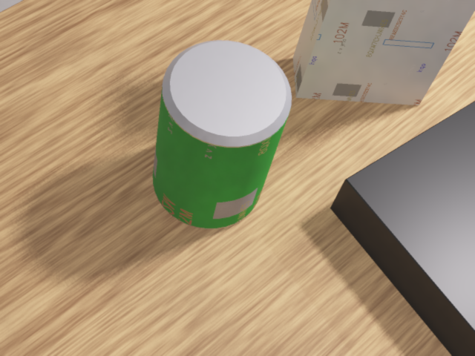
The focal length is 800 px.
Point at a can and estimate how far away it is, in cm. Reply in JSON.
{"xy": [218, 132], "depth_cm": 43.6}
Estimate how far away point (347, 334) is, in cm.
50.6
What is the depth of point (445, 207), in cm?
51.5
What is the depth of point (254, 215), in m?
0.539
